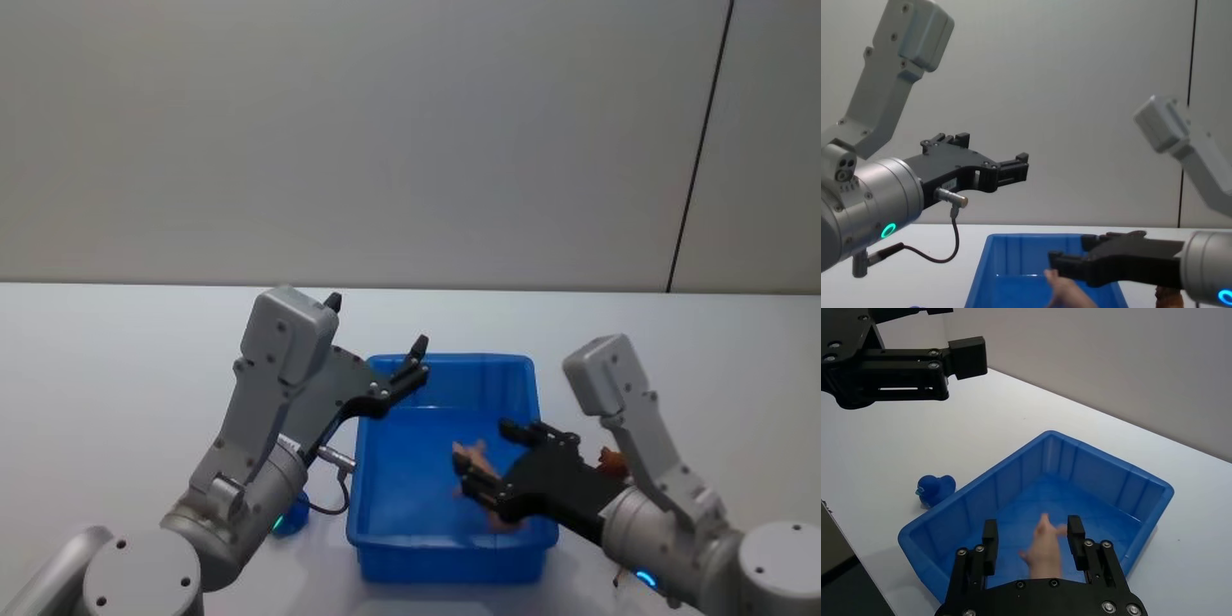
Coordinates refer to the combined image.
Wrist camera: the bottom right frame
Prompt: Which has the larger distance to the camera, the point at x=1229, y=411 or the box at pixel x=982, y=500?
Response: The point at x=1229, y=411 is further away.

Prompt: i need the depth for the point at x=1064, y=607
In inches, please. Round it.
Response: About 4 in from the camera.

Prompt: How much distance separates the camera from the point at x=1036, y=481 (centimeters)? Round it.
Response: That's 37 cm.

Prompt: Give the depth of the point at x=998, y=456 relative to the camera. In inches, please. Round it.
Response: Looks like 17 in.

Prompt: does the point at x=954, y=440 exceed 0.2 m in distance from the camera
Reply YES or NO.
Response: YES

